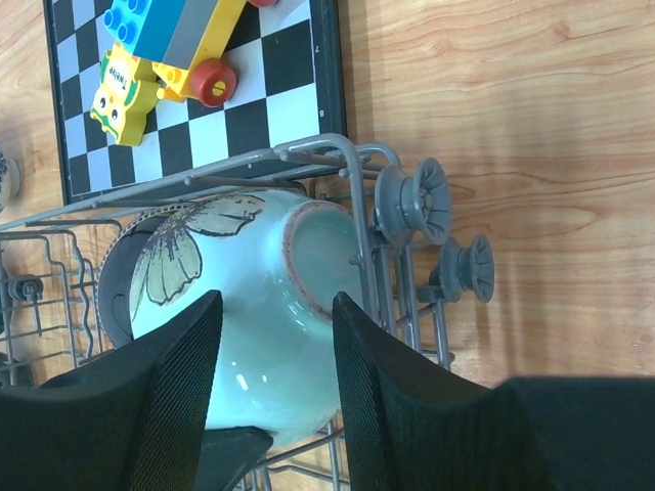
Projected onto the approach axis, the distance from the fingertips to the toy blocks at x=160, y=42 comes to 15.4 centimeters.
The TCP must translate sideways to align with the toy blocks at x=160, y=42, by 6.7 centimeters to the left.
